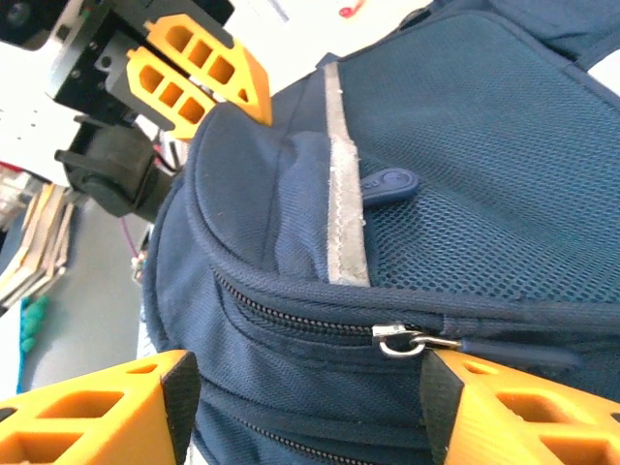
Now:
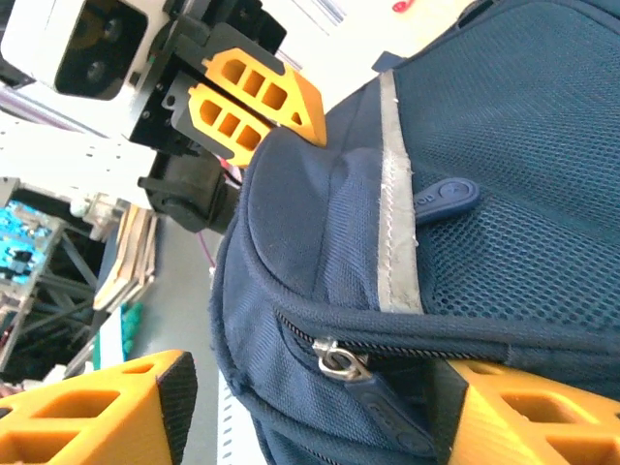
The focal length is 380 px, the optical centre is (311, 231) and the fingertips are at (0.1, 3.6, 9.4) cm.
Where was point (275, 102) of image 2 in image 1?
[222, 76]
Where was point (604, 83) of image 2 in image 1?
[521, 92]
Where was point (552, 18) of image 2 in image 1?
[481, 31]
